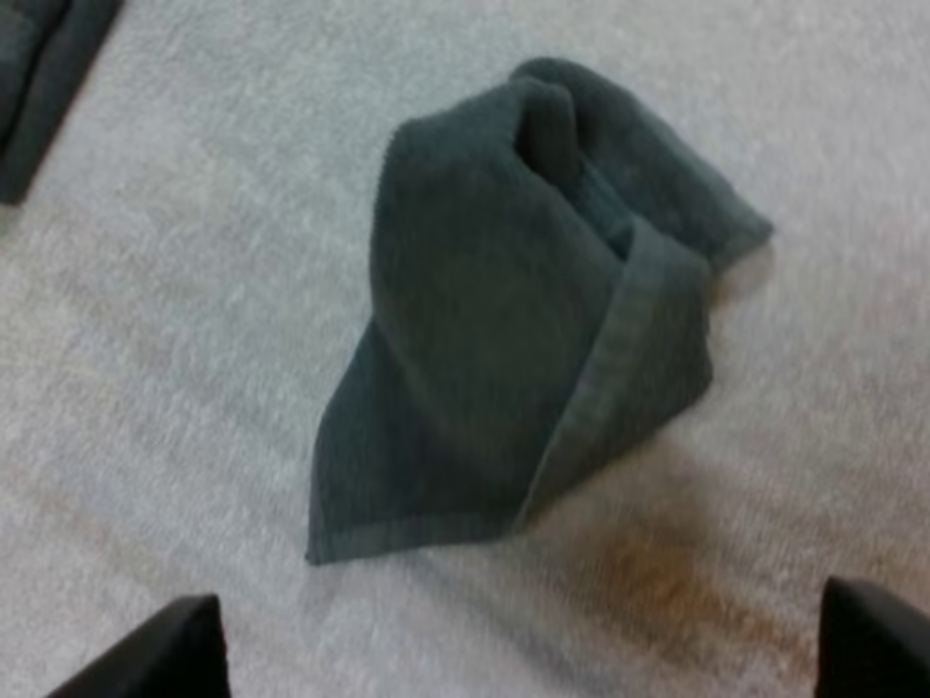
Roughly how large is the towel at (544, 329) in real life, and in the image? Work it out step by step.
True size ≈ 20.3 cm
Endpoints: (494, 537), (605, 81)
Size in the image = √((605 - 494)² + (537 - 81)²) = 469 px
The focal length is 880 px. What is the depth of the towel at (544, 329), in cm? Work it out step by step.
Depth = focal length · true size / size in the image = 880 · 20.3 / 469 = 38.1 cm
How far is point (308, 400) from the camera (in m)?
0.391
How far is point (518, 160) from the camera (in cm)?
36.9
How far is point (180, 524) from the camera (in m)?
0.391
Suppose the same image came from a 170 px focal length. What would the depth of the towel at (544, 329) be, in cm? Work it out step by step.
Depth = focal length · true size / size in the image = 170 · 20.3 / 469 = 7.4 cm
